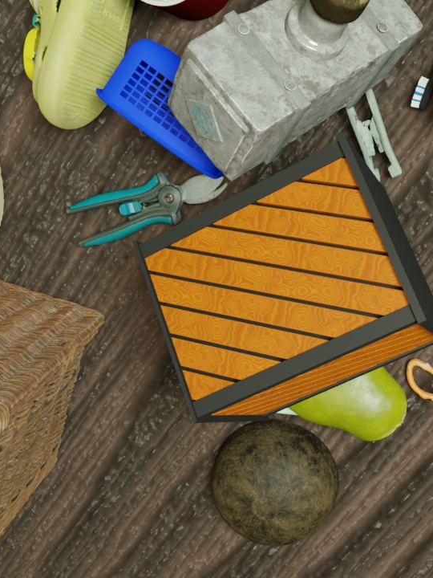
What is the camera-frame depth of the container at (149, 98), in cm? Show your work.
Opposite edges: (104, 85), (223, 175)
Physical size across the view ≈ 11.8 cm
Apparent size = √((223 − 104)² + (175 − 85)²) = 149 px
Focal length ≈ 740 px
Depth = focal length × physical size ÷ apparent size = 740 × 11.8 ÷ 149 = 58.6 cm
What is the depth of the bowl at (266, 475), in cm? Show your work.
Opposite edges: (210, 482), (338, 482)
Physical size across the view ≈ 11.7 cm
Apparent size = 338 − 210 = 128 px
Depth = focal length × physical size ÷ apparent size = 740 × 11.7 ÷ 128 = 67.6 cm
